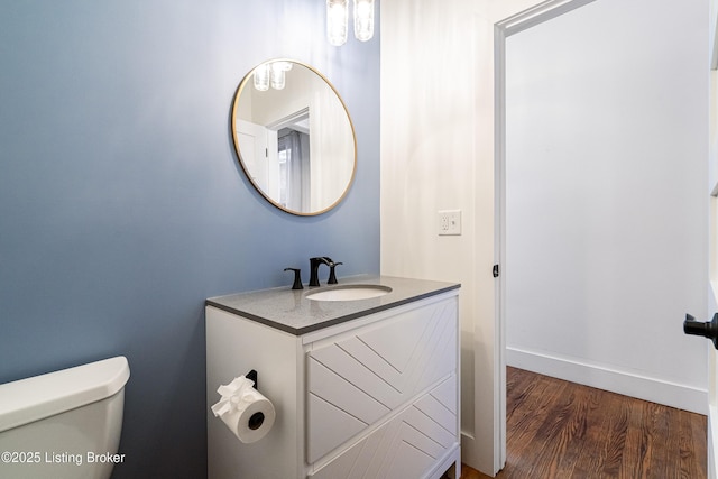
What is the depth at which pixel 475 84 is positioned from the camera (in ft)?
4.55

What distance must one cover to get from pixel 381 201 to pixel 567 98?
1600mm

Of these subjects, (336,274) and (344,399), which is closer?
(344,399)

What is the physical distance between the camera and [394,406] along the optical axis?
1036 mm

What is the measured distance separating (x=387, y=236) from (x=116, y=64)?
129 centimetres

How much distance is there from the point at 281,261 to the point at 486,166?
3.18ft

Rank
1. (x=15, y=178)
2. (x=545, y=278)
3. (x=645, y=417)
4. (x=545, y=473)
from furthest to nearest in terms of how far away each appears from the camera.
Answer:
(x=545, y=278), (x=645, y=417), (x=545, y=473), (x=15, y=178)

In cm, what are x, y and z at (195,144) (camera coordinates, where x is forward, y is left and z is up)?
(109, 57, 33)

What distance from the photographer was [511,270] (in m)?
2.46

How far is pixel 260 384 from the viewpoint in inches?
34.6

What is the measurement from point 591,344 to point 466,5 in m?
2.19

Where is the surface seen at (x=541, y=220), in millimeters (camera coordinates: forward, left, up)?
(2311, -1340, 140)

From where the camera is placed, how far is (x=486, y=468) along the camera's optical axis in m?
1.38

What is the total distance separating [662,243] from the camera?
6.12 feet

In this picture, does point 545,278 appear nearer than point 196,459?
No

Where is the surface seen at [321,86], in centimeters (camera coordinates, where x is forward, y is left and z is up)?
(145, 17, 70)

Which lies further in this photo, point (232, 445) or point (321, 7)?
point (321, 7)

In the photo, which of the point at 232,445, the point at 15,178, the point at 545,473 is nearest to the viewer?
the point at 15,178

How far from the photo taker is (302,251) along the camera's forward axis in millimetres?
1396

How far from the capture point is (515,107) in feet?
7.94

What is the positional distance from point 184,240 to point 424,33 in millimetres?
1471

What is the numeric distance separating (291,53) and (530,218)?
1.98 m

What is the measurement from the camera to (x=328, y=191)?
1.49m
